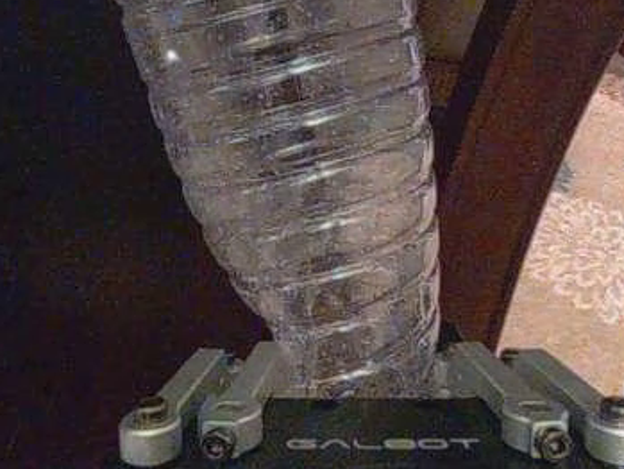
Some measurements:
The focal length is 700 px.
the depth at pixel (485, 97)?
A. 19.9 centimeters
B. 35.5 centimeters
B
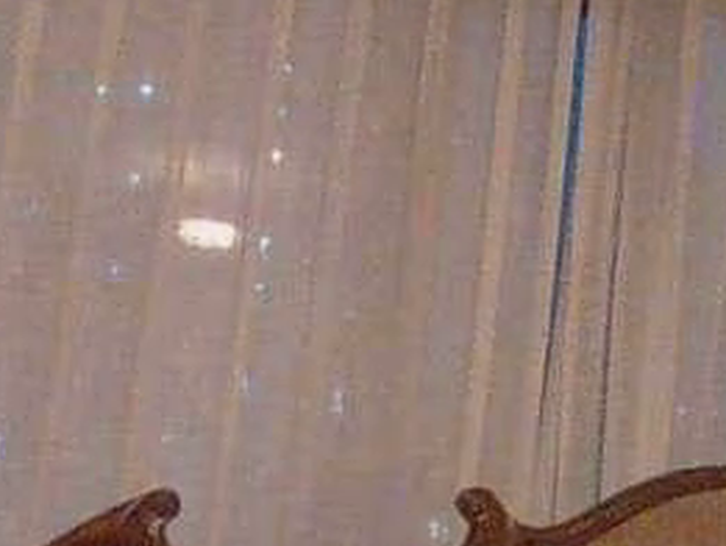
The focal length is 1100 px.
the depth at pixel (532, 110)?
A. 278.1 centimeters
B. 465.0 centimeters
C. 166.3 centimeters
A
